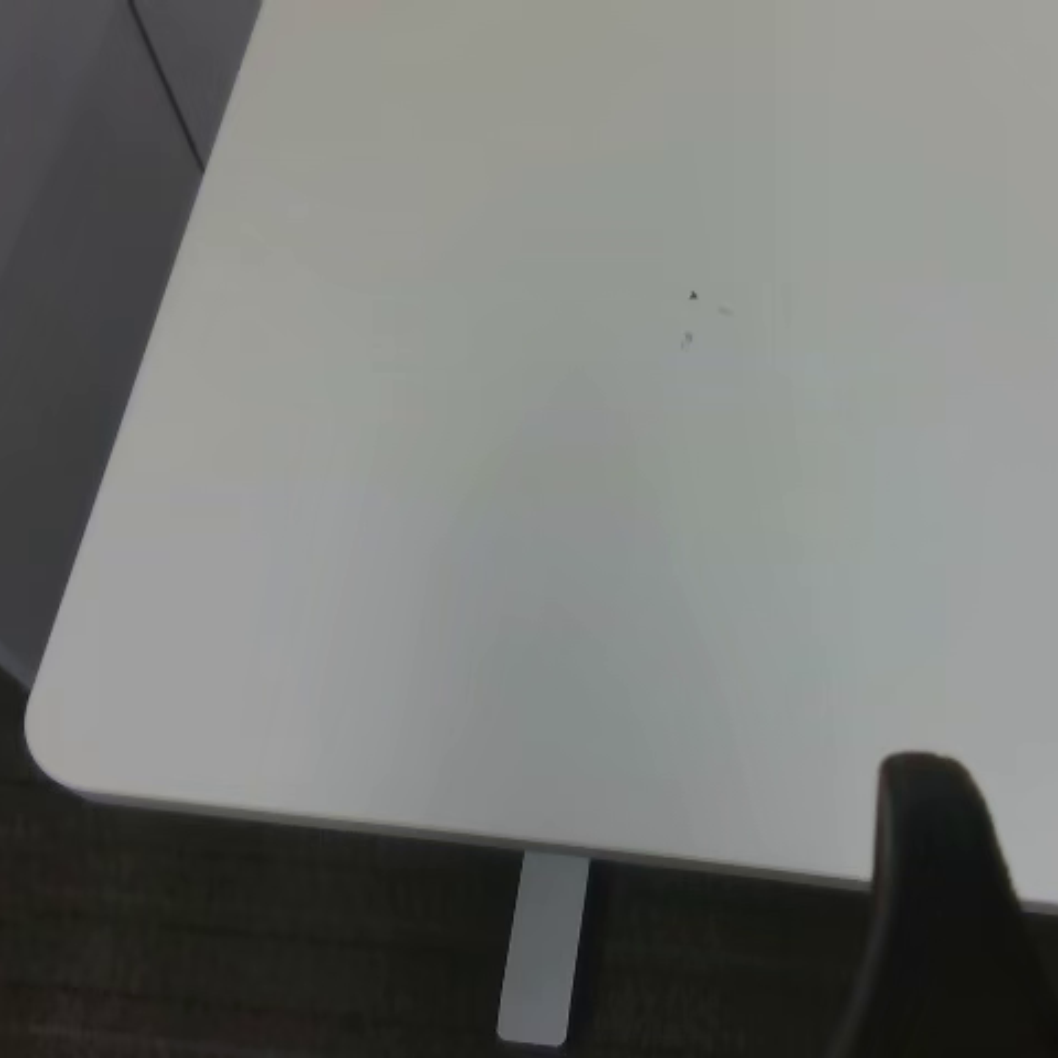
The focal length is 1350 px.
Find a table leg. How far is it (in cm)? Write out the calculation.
Pixel: (538, 981)
Opposite edges: (509, 945), (575, 954)
Size in pixels = √((575 − 509)² + (954 − 945)²) = 67 px
True size ≈ 6.7 cm
Distance = focal length × true size ÷ size in pixels = 1350 × 6.7 ÷ 67 = 135.0 cm
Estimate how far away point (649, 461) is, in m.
0.540
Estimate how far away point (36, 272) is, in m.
0.985
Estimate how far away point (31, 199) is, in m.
0.973
